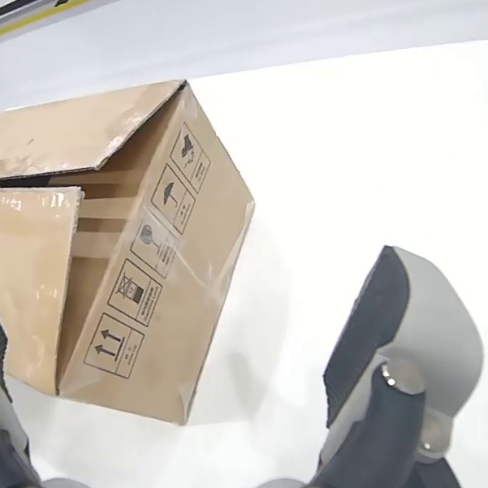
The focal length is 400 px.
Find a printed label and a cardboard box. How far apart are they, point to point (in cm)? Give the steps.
Printed label: at (114, 346), depth ≈ 26.3 cm
Cardboard box: at (122, 269), depth ≈ 26.2 cm
Gap in the image plane ≈ 5.2 cm
Depth gap = 26.3 - 26.2 = 0.1 cm
Total distance = √(gap in the image plane² + depth gap²) = √(5.2² + 0.1²) = 5.2 cm
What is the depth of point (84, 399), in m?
0.246
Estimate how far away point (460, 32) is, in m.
1.191
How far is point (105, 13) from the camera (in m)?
2.474
